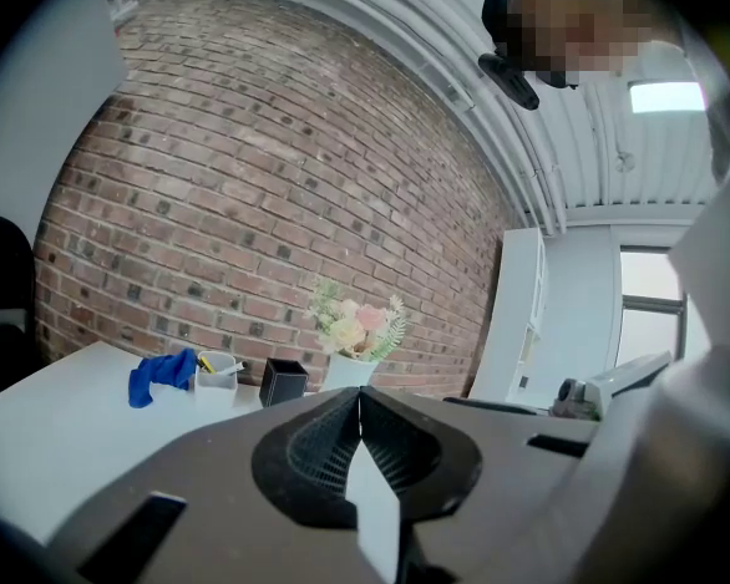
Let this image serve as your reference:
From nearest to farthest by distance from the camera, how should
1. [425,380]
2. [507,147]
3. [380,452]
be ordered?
[380,452], [425,380], [507,147]

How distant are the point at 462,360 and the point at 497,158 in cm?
162.3

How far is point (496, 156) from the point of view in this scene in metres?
1.179

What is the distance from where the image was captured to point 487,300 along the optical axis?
122.0 cm

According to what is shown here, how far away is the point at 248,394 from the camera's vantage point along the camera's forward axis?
41.4cm

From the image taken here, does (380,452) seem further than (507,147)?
No

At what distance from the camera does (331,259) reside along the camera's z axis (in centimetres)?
58.7

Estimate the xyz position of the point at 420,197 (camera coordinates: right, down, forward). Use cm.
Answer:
(25.4, -42.7, 78.2)

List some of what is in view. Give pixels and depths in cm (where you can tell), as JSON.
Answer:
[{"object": "black box", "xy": [283, 379], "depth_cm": 38.4}, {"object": "flowers", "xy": [358, 323]}]

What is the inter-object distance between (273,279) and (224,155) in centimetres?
39.7

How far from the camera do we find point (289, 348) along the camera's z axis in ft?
1.756

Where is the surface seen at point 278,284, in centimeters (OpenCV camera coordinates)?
(-24.7, -2.1, 50.4)

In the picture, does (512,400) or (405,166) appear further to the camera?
(512,400)

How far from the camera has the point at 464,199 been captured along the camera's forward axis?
0.983 meters

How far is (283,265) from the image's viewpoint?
1.667 ft

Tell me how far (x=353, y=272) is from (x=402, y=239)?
26.5 cm

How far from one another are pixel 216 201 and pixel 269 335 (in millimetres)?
408

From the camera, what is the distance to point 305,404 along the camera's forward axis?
0.084m
